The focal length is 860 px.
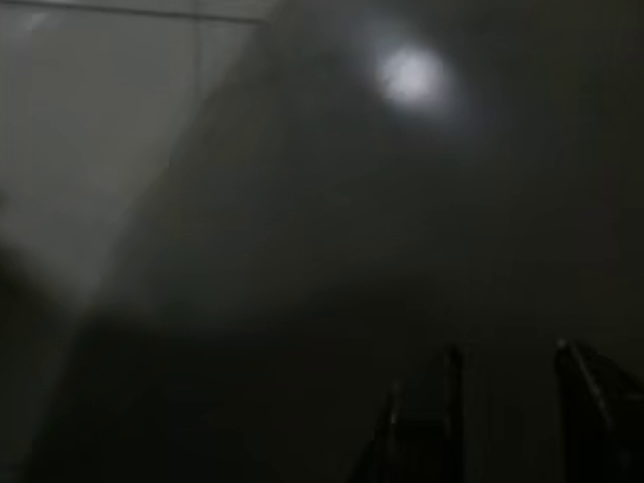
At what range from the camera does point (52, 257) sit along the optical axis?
2.954ft

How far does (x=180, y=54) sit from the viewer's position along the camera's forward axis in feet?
2.755

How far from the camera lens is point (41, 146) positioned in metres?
0.883

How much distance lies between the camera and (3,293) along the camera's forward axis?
91.6 centimetres

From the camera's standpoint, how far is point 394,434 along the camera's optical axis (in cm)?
8.8

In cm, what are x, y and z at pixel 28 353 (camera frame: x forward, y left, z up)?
(92.5, 29.8, -11.7)

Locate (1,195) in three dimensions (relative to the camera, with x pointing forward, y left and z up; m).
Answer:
(0.900, 0.314, 0.044)

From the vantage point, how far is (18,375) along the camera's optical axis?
93.2cm

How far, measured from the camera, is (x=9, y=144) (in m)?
0.884

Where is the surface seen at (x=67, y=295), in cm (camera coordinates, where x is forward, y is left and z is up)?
(90.8, 25.4, -5.6)

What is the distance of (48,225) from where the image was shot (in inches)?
35.82

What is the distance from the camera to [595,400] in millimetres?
93
